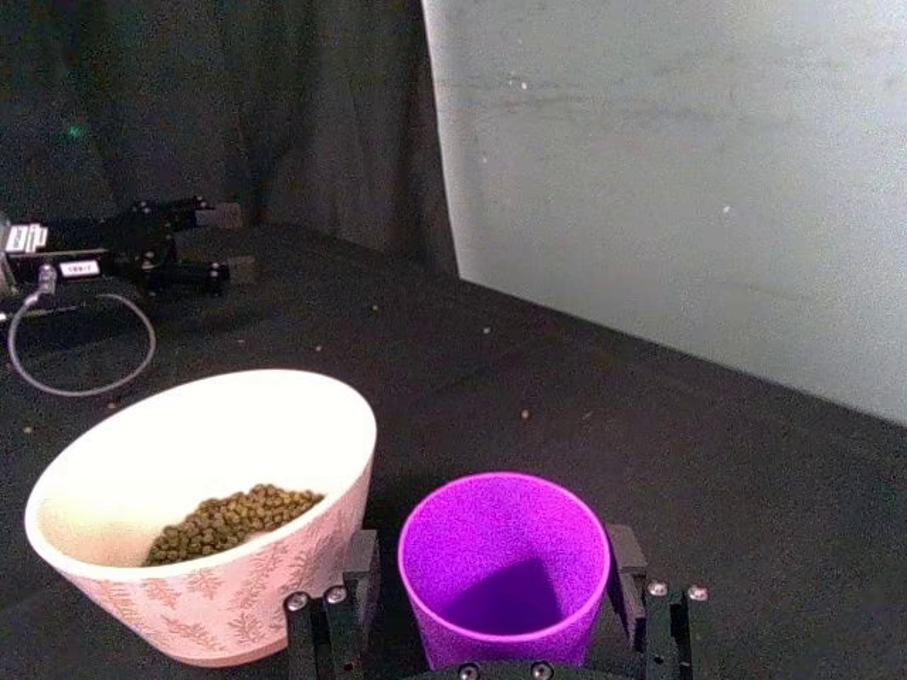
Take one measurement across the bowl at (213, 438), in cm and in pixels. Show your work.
Real size ≈ 12.8 cm
Edge pixels: (117, 617), (318, 375)
Size in the image = √((318 − 117)² + (617 − 375)²) = 315 px
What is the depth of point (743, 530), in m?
0.28
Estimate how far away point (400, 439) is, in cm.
37.5
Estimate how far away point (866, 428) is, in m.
0.34
